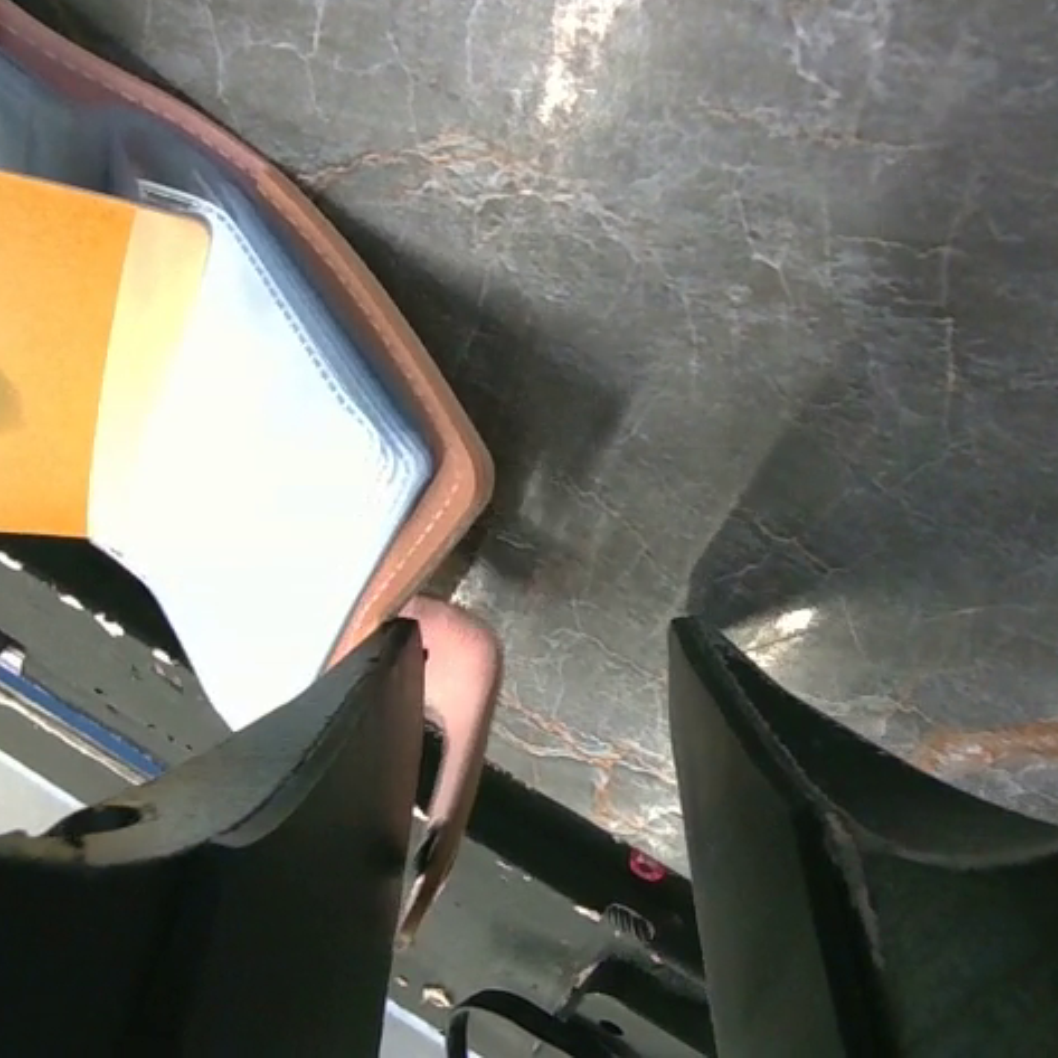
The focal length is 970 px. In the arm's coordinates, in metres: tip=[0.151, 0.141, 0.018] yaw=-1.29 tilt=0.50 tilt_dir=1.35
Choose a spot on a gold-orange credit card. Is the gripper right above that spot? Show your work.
Gold-orange credit card: pixel (16, 280)
Where the gripper would land: (582, 585)
Gap right in the image ≈ -0.081 m
Gap up in the image ≈ 0.047 m
Image right, in the arm's axes = (cos(yaw), sin(yaw)) = (cos(-1.29), sin(-1.29)) = (0.277, -0.961)
Image up, in the arm's axes = (-sin(yaw), cos(yaw)) = (0.961, 0.277)
Move = gap right × image right + gap up × image up = -0.081 × (0.277, -0.961) + 0.047 × (0.961, 0.277) = (0.023, 0.091) m
Target = tip + move = (0.151, 0.141) + (0.023, 0.091) = (0.174, 0.232) m
Length of the move = √(0.023² + 0.091²) = 0.094 m
Lined up (within 0.02 m)? 0.094 ≥ 0.02, so no
